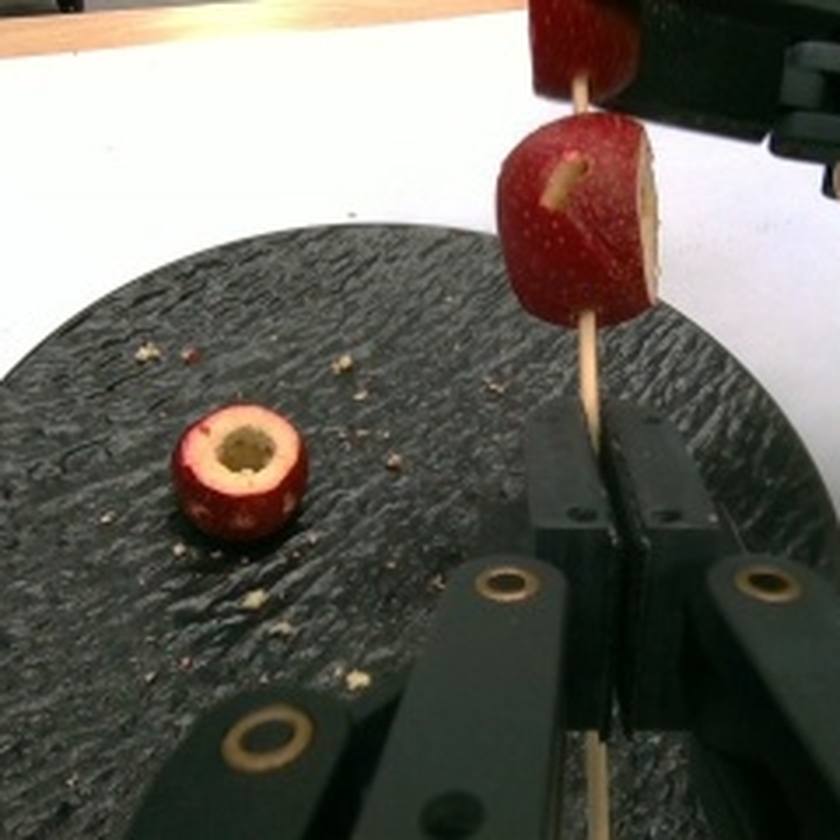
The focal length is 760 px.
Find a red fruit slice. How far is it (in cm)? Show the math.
Pixel: (239, 463)
Opposite edges: (173, 472), (306, 472)
Size in pixels = 306 - 173 = 133 px
Real size ~ 2.8 cm
Depth = focal length * real size / size in pixels = 760 * 2.8 / 133 = 16.0 cm
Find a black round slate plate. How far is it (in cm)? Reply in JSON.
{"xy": [89, 631], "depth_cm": 15.1}
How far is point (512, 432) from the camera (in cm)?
21.4
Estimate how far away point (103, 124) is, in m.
0.30
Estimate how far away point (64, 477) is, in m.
0.17
